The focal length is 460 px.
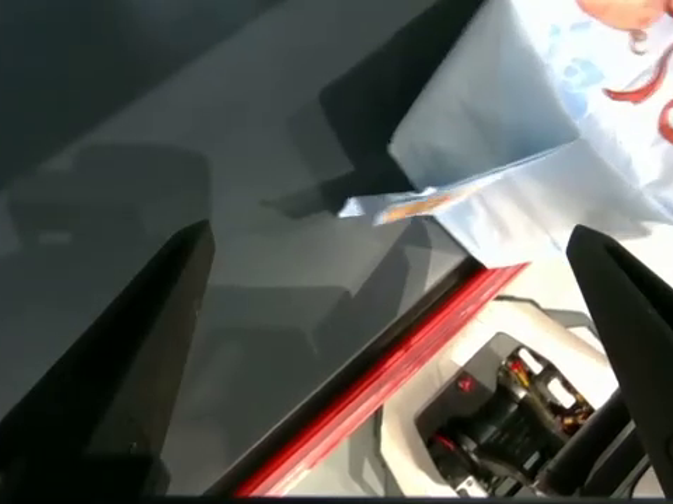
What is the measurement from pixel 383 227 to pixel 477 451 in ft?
3.13

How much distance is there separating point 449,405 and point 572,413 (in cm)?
32.0

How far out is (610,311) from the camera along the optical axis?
0.10 m

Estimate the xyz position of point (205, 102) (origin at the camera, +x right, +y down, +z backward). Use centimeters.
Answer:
(-5.7, -6.5, -20.5)

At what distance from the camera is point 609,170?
10.0 centimetres

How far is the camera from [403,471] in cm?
97.0

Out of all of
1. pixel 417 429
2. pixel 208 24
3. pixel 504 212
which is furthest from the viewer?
pixel 417 429

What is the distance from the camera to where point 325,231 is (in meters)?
0.20

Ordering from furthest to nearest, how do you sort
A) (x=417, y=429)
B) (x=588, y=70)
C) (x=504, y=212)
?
(x=417, y=429)
(x=504, y=212)
(x=588, y=70)

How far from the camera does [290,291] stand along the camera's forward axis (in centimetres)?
19.9

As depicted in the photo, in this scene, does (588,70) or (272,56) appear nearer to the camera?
(588,70)

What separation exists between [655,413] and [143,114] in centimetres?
20.6

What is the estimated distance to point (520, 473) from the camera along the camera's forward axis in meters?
0.99

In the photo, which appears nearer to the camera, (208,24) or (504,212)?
(504,212)

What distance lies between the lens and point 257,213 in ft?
0.66

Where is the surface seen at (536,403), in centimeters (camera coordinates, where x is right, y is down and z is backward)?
(45.4, 34.7, -103.3)

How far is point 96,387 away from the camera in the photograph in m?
0.08

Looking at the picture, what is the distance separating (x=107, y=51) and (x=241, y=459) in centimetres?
18.2

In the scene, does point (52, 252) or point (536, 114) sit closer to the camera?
point (536, 114)

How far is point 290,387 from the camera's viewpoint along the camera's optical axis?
0.19 meters

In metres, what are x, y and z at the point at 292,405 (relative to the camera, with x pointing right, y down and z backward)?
(-0.019, 0.064, -0.193)

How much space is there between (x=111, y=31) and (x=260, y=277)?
12.5cm

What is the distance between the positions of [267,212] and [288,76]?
62 millimetres
